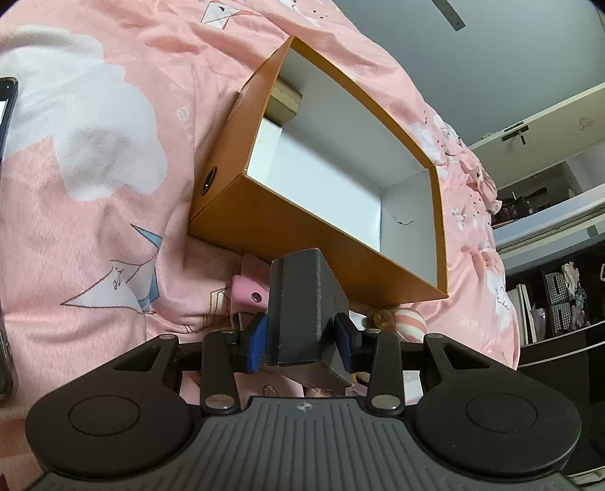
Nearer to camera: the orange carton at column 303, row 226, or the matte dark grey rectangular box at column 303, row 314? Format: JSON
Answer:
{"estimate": "matte dark grey rectangular box"}
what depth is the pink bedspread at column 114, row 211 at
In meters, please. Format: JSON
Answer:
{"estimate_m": 0.131}
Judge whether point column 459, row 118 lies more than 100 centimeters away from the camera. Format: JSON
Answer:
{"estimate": true}
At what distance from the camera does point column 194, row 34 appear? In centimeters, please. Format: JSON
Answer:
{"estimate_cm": 27.2}
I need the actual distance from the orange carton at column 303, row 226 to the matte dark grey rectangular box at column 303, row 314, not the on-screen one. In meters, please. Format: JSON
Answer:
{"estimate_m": 0.084}
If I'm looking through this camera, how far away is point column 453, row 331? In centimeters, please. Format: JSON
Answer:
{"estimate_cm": 35.8}
